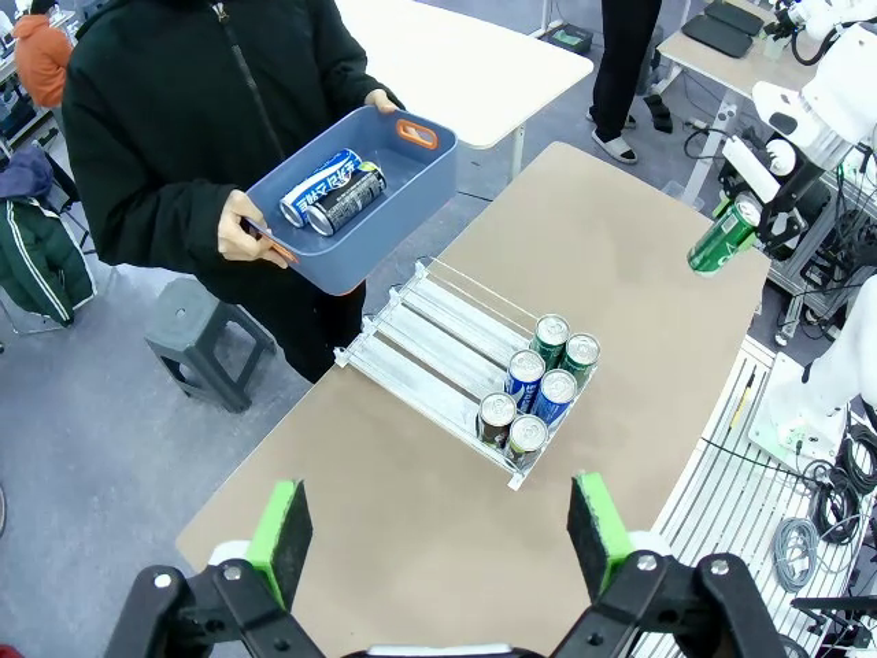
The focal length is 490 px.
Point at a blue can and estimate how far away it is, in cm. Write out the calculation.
Pixel: (528, 366)
Endpoints: (507, 374), (538, 385)
Size in the image = sqrt((538 - 507)^2 + (385 - 374)^2) = 33 px
Actual size ≈ 4.6 cm
Distance = focal length * actual size / size in the image = 490 * 4.6 / 33 = 68.3 cm
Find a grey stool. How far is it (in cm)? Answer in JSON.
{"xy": [189, 318], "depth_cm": 147.0}
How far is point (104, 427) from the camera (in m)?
1.717
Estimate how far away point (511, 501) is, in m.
0.729
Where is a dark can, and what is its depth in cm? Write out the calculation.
Pixel: (346, 202)
Endpoints: (312, 227), (379, 173)
Size in the image = sqrt((379 - 312)^2 + (227 - 173)^2) = 86 px
Actual size ≈ 12.9 cm
Distance = focal length * actual size / size in the image = 490 * 12.9 / 86 = 73.5 cm
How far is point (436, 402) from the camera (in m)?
0.809
